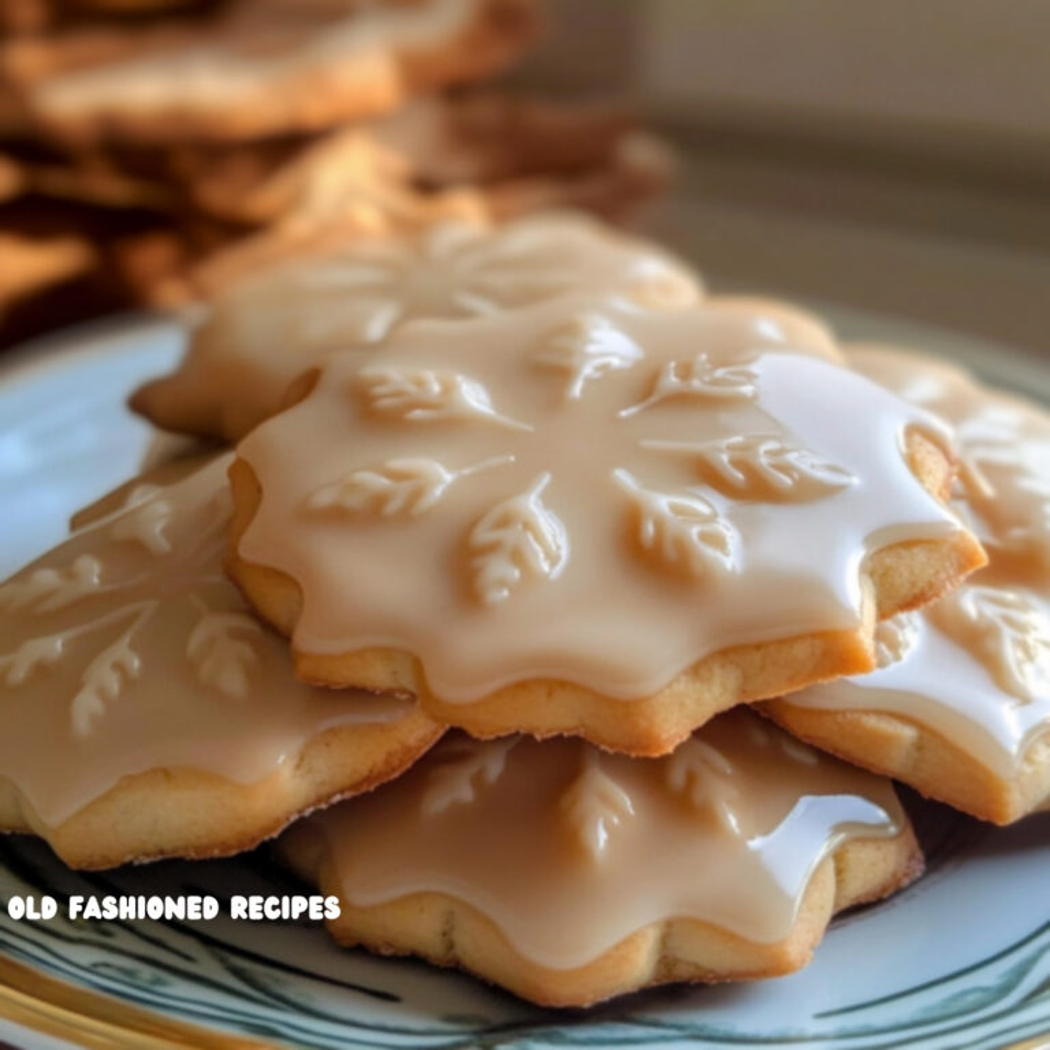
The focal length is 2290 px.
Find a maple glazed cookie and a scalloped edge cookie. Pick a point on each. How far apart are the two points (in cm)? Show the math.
Maple glazed cookie: at (595, 517), depth ~ 23.1 cm
Scalloped edge cookie: at (654, 711), depth ~ 21.9 cm
Offset across the image ~ 1.9 cm
Depth offset = 23.1 - 21.9 = 1.2 cm
Total distance = sqrt(offset across the image**2 + depth offset**2) = sqrt(1.9**2 + 1.2**2) = 2.2 cm
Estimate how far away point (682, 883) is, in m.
0.227
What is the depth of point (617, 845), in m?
0.228
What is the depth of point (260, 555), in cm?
23.3
